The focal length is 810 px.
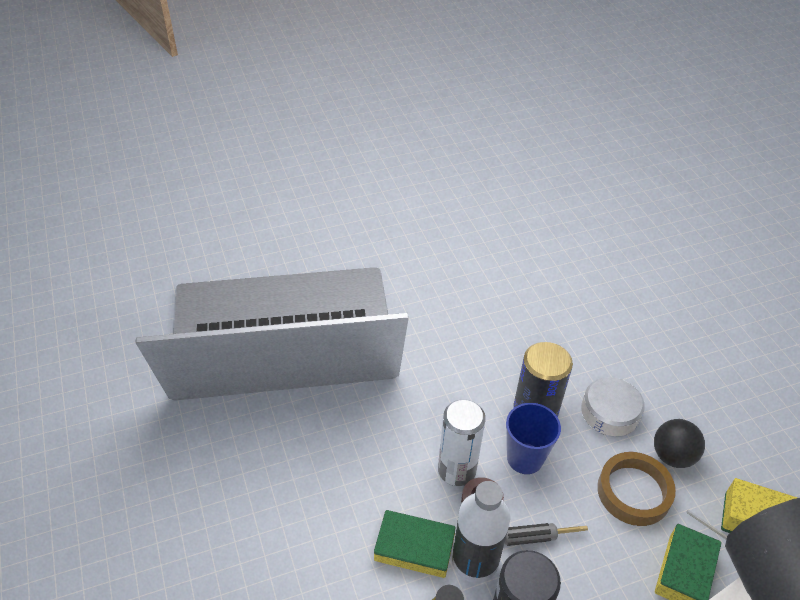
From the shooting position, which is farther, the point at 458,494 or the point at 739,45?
the point at 739,45

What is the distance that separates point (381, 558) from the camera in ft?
3.299

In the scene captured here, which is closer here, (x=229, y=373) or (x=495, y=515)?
(x=495, y=515)

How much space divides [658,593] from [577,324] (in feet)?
1.448

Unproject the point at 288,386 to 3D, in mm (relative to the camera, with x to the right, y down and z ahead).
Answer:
(-164, 127, 1184)

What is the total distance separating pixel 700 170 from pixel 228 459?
3.440 ft

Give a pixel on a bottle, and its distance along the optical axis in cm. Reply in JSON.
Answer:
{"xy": [480, 533], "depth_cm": 91.2}

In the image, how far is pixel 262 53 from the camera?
1818 millimetres

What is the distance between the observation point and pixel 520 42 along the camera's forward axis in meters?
1.874

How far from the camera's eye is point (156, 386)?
3.913ft

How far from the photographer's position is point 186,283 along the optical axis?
131.8cm

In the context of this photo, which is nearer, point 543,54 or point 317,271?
point 317,271

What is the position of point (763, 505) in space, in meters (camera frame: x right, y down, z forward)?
(0.467, 0.264, 1.037)

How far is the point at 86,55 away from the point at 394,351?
1.150 m

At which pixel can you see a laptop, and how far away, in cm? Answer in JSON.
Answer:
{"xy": [279, 344], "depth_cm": 104.2}

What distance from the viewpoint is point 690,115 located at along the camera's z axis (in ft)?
5.546

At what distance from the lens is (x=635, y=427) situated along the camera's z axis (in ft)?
3.769

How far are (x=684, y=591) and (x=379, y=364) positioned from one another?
487 mm

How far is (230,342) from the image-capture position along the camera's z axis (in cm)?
101.7
